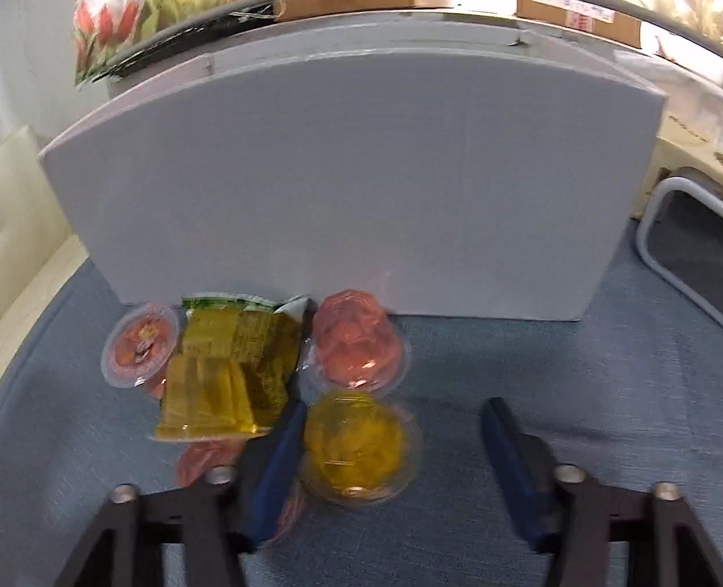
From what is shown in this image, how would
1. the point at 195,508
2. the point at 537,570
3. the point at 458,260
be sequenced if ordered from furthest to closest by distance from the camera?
1. the point at 458,260
2. the point at 537,570
3. the point at 195,508

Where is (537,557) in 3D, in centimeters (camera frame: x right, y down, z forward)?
(6.1, 9.4, 8.8)

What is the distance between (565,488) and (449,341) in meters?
0.099

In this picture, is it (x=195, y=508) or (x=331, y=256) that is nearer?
(x=195, y=508)

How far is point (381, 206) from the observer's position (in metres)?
0.126

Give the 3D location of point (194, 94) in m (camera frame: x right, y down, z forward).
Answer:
(-0.059, -0.069, 0.099)

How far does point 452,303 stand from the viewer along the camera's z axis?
160mm

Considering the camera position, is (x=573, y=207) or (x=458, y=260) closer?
(x=573, y=207)

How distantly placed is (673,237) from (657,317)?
0.053m

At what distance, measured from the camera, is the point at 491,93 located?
88 mm

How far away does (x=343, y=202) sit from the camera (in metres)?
0.128

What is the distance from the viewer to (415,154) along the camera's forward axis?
0.109m

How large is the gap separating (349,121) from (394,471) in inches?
4.72

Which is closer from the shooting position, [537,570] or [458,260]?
[537,570]

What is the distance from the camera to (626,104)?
7.7cm

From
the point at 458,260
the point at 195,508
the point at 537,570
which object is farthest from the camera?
the point at 458,260

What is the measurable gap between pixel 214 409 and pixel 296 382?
1.82 inches

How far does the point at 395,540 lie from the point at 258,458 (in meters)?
0.061

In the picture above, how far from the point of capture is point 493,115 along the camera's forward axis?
0.307 ft

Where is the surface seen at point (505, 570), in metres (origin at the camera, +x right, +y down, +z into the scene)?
(0.048, 0.096, 0.087)

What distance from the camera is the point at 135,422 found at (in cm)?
14.3

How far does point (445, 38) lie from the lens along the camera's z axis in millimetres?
224

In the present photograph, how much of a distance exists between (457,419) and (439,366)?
26 millimetres
